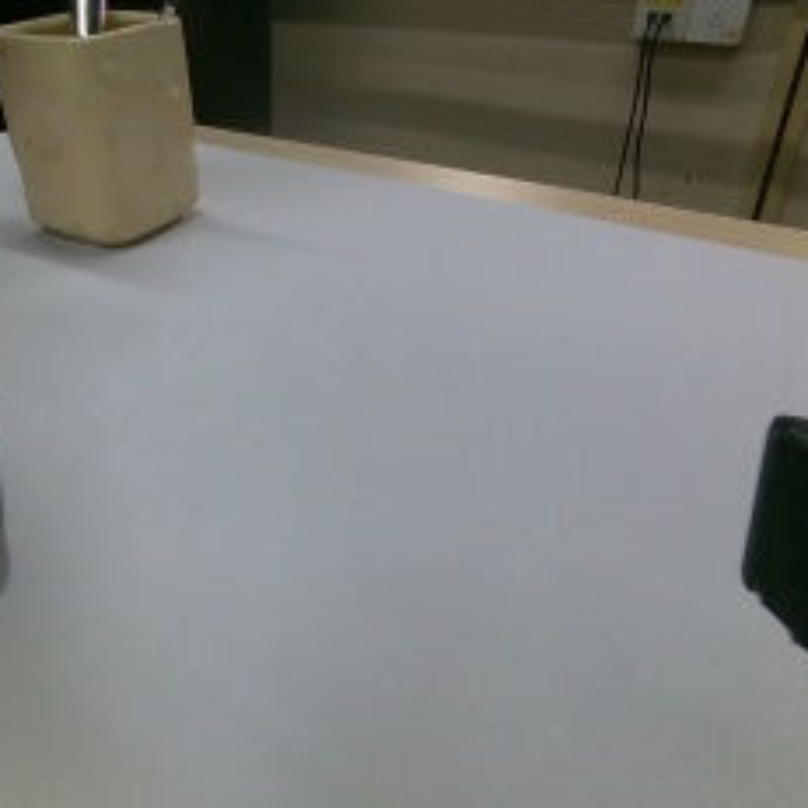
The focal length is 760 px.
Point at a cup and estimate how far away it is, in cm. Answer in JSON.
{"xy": [96, 89], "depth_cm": 36.9}
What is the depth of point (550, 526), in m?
0.228
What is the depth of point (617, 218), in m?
0.475
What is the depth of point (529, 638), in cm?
19.5
